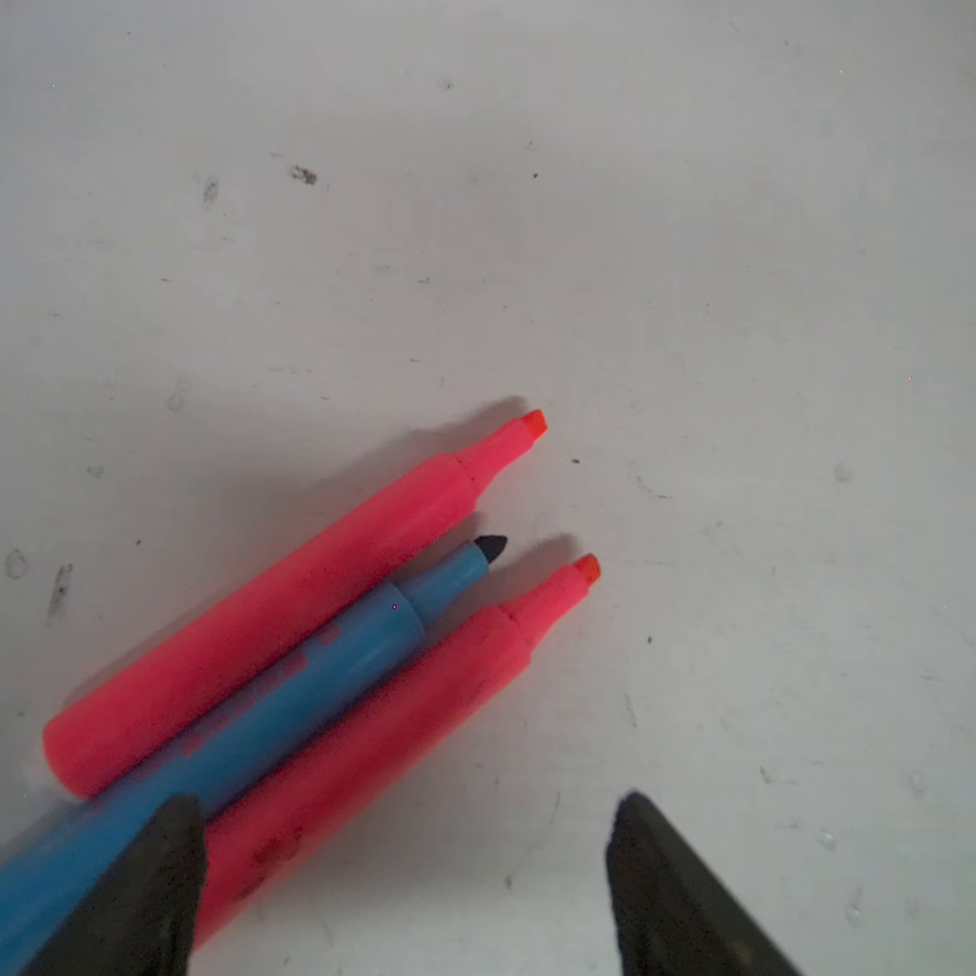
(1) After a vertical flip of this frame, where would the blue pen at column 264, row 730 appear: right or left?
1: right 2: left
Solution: 2: left
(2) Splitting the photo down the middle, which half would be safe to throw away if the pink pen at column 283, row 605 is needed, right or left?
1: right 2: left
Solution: 1: right
